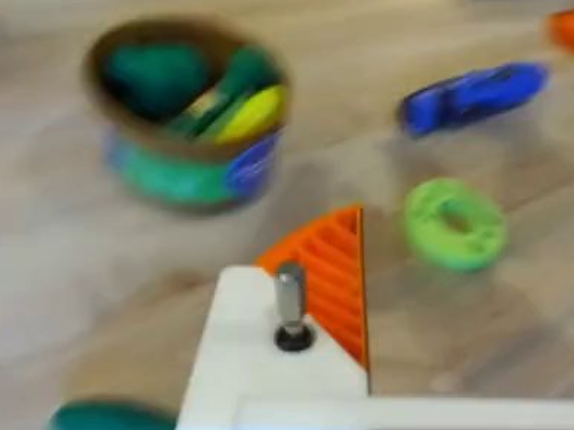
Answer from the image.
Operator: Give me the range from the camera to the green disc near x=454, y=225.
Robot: 48.2 cm
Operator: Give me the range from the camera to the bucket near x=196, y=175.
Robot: 36.9 cm
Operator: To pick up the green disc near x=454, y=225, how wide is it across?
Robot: 9.0 cm
